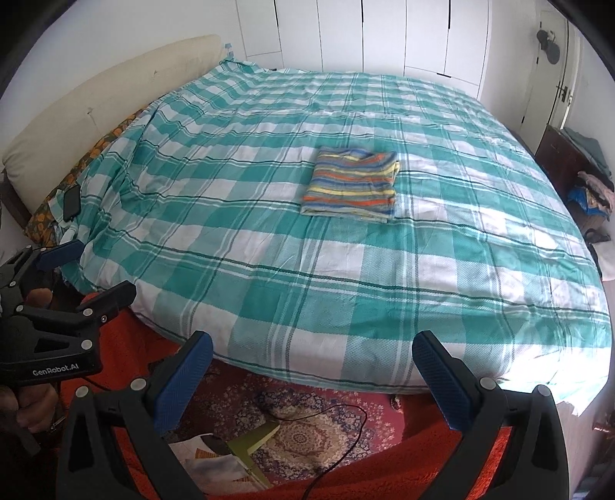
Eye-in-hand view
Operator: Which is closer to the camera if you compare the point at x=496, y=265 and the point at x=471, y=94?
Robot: The point at x=496, y=265
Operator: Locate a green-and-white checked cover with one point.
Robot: x=269, y=246
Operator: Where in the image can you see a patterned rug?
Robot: x=300, y=422
